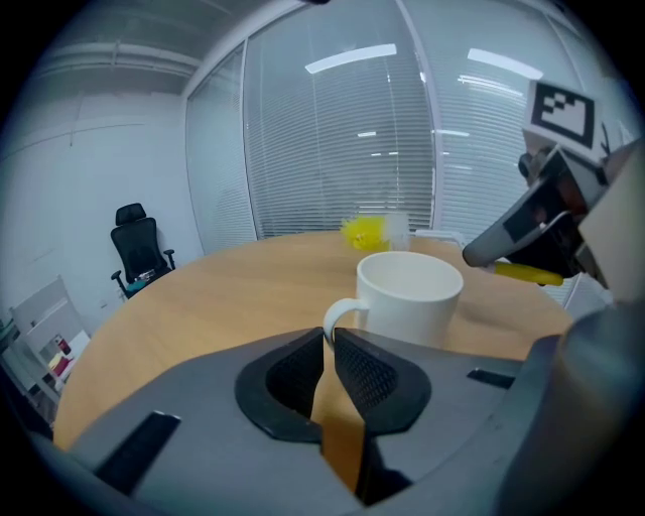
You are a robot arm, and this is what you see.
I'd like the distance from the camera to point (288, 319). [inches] 7.6 inches
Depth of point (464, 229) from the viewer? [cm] 53.1 centimetres
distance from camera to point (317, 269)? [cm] 33.5 centimetres
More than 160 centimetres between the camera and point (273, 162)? No
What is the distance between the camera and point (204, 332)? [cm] 16.5 centimetres
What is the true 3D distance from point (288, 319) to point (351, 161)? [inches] 28.2 inches
